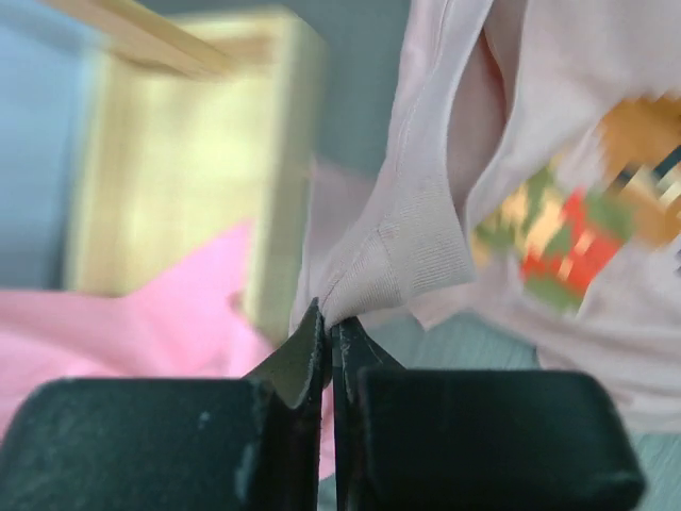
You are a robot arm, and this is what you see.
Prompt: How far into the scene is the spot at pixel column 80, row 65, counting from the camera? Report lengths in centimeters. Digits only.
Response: 49

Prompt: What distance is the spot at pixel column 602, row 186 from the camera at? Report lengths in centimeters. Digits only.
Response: 26

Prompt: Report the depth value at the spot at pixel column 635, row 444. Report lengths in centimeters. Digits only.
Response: 27

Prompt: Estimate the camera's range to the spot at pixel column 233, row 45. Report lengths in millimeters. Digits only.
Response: 357

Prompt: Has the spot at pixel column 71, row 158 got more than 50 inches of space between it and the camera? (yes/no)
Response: no

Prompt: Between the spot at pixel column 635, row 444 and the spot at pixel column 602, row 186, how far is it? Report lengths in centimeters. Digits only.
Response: 17

